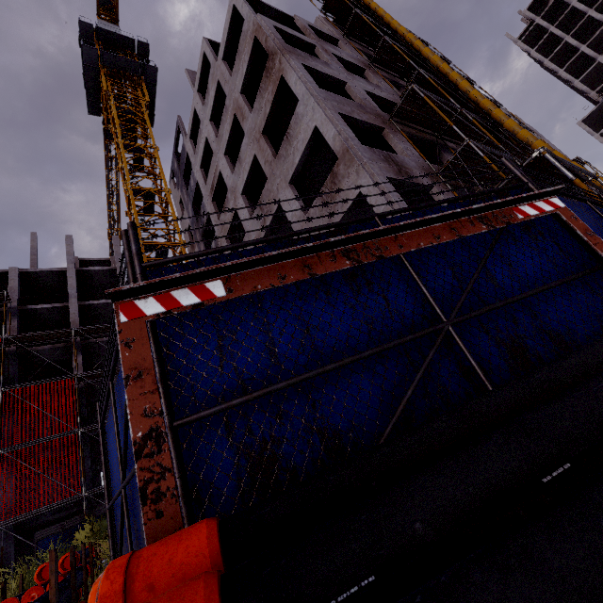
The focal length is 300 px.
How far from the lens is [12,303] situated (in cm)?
2480

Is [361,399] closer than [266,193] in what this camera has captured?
Yes

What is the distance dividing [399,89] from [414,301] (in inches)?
969

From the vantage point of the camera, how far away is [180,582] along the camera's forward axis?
95 cm

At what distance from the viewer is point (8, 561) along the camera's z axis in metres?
17.4

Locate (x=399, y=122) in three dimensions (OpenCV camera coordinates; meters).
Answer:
(4.75, -8.66, 14.55)

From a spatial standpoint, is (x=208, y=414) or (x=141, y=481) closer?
(x=141, y=481)

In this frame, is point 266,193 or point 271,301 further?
point 266,193

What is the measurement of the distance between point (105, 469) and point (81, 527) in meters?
20.1

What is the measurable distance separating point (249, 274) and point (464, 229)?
1.71 metres

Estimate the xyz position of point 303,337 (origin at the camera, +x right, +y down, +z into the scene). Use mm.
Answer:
(16, 250, 2074)

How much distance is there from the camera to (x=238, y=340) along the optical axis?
6.66ft

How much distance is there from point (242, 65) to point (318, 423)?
69.2 ft

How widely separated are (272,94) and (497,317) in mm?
16351

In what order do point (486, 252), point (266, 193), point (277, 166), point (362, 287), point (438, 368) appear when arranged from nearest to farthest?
point (438, 368), point (362, 287), point (486, 252), point (277, 166), point (266, 193)

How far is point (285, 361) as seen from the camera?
200 cm

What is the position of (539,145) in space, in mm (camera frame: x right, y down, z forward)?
(11700, -7669, 14828)

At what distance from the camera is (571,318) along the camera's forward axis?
2.51 m

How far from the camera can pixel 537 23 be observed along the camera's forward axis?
202 ft

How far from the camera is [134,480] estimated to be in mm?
2859

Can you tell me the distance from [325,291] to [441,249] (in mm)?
1225

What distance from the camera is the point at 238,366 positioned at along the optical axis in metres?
1.94

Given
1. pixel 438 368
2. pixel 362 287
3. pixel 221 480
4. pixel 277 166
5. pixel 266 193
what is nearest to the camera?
pixel 221 480
